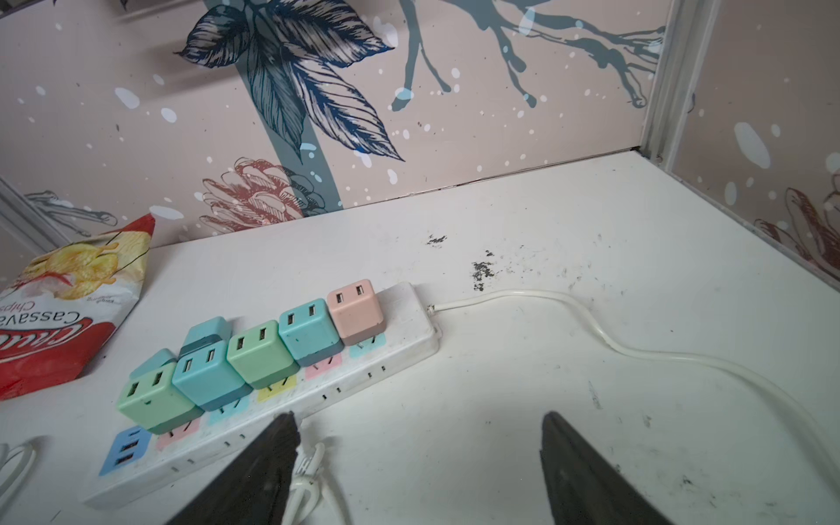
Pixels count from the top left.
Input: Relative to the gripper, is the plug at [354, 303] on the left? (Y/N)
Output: Y
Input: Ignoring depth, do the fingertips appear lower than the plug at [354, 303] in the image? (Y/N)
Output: Y
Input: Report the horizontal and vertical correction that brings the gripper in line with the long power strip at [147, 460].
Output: left: 0.213 m and down: 0.151 m
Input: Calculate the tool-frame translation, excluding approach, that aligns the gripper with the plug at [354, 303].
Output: left: 0.051 m and down: 0.056 m
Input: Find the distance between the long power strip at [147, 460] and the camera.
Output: 0.232 m
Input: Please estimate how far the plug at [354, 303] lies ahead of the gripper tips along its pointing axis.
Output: 0.145 m
